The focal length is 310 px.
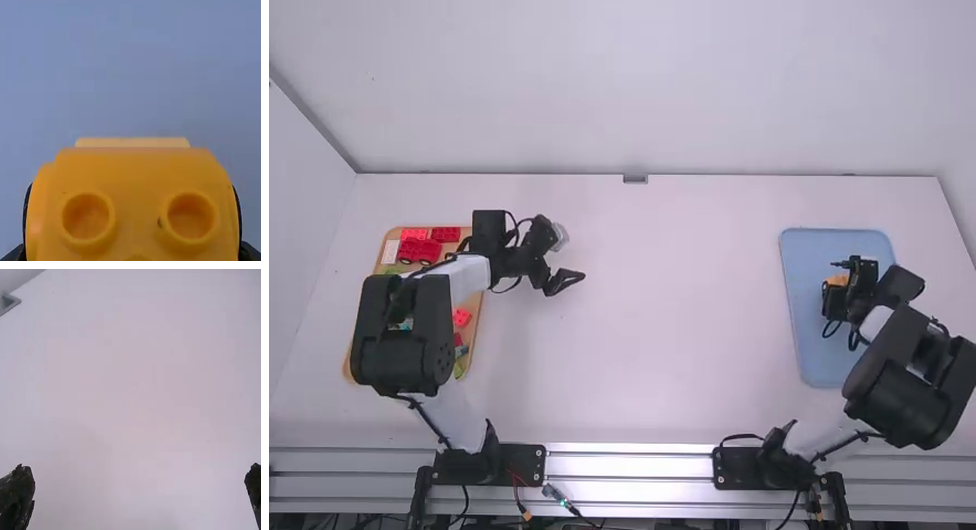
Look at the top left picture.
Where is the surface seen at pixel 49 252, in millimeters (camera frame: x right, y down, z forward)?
(-17, 26, 66)

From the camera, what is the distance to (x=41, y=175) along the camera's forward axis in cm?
8.0

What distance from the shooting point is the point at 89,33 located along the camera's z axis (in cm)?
17.1

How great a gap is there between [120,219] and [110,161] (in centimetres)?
1.5

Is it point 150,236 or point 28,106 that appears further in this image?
point 28,106

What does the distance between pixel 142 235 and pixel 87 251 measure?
0.013m

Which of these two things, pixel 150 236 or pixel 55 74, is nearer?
pixel 150 236

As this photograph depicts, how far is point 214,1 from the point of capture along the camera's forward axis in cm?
18.2

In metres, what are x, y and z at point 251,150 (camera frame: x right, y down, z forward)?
(0.061, 0.010, 0.155)

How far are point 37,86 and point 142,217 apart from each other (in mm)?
111

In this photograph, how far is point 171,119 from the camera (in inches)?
6.22

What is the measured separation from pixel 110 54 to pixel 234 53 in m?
0.068

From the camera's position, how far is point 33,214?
0.075 metres

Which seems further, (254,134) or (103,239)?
(254,134)

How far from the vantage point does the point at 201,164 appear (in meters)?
0.078

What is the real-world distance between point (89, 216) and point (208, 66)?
0.123 metres

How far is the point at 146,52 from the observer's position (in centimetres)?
16.9

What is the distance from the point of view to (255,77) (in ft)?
0.550

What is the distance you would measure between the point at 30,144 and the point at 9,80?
36 mm

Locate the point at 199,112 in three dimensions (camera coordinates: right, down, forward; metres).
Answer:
(0.035, -0.009, 0.160)

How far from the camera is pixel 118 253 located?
0.216 feet
